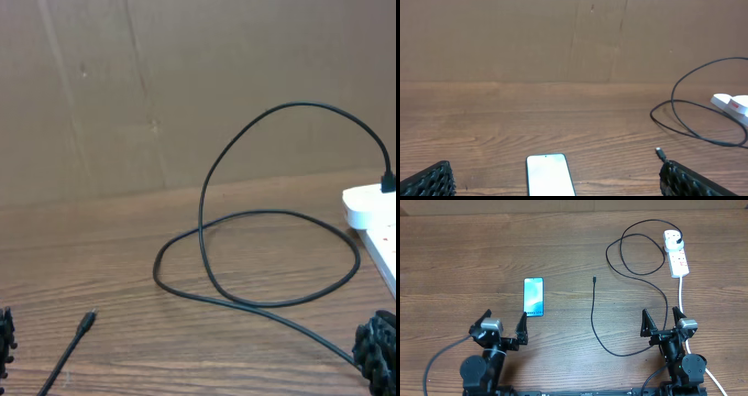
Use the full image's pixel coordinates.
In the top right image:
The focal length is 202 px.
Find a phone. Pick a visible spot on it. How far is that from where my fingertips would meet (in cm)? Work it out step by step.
Where the fingertips would meet: at (548, 172), depth ≈ 9.5 cm
Phone: at (550, 184), depth ≈ 33.9 cm
Forward = object depth - fingertip depth = 33.9 - 9.5 = 24.4 cm
Right of the fingertips ≈ 0.1 cm
Down from the fingertips ≈ 10.7 cm
Straight-line distance = √(forward² + right² + down²) = √(24.4² + 0.1² + 10.7²) = 26.6 cm
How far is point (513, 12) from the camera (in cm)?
55.0
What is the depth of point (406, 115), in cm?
47.6
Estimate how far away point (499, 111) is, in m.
0.511
